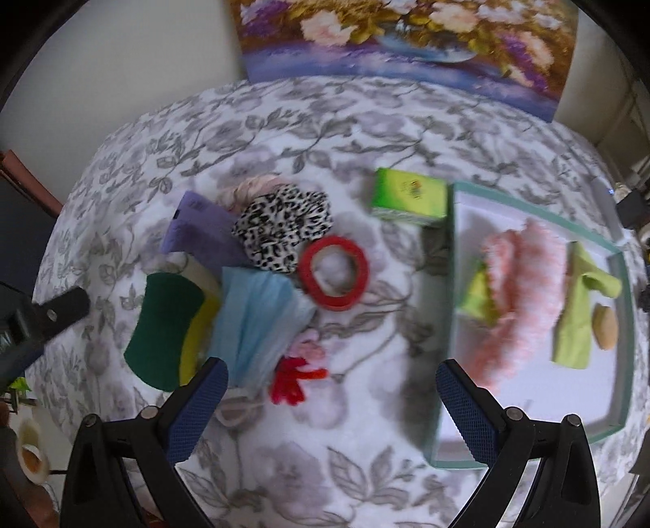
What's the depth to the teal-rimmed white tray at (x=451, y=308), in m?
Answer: Roughly 0.164 m
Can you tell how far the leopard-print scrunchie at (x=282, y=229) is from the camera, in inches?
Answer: Roughly 7.5 in
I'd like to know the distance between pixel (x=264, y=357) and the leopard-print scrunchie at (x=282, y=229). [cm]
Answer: Roughly 9.8 cm
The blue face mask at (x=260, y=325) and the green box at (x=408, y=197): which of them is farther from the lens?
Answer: The green box
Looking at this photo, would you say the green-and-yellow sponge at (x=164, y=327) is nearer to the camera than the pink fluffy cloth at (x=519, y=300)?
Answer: No
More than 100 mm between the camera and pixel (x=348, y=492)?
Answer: Yes
